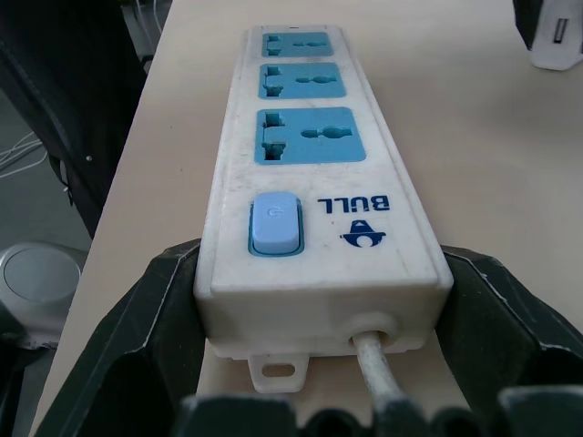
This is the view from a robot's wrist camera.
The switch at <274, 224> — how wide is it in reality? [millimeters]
12 millimeters
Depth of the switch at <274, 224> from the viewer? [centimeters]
8.1 centimeters
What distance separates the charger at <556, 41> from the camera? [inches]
7.5 inches
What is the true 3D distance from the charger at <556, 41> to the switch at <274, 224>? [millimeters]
209 millimeters
